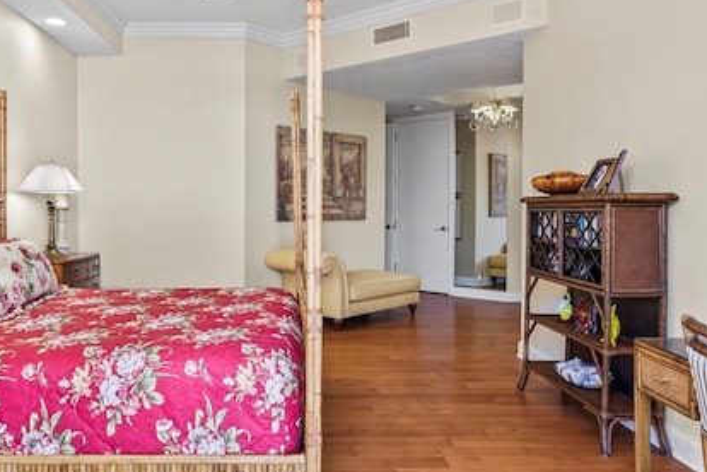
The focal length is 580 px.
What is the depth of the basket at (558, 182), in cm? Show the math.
Endpoints: (531, 184), (586, 179)
Real size ≈ 31.5 cm
Size in the image = √((586 - 531)² + (184 - 179)²) = 55 px
Distance = focal length · real size / size in the image = 580 · 31.5 / 55 = 332.2 cm
